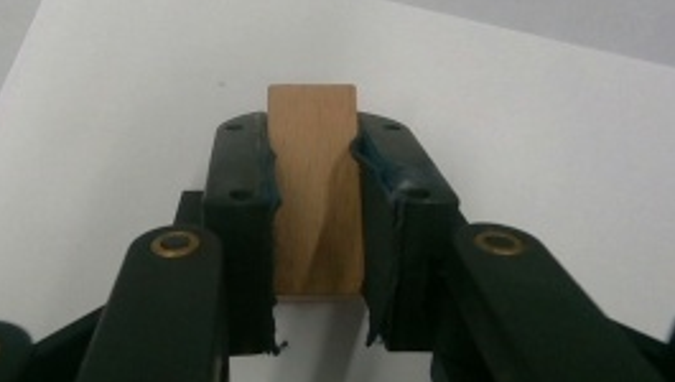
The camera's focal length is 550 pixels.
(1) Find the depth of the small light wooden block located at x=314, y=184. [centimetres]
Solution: 9.9 cm.
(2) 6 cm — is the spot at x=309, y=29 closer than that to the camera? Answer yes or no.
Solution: No.
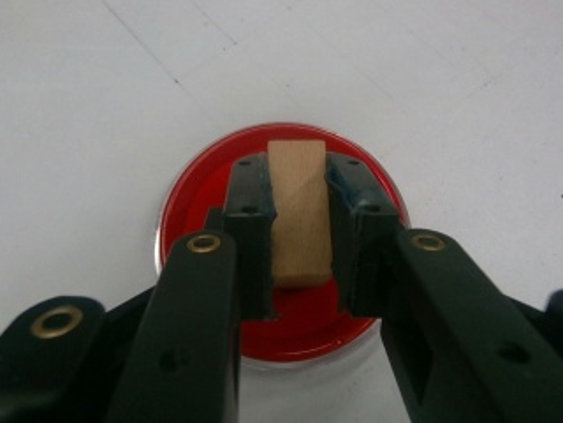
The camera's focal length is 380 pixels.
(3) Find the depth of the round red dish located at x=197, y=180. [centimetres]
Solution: 12.6 cm.
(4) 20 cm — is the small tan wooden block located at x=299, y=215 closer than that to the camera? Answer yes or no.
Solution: Yes.
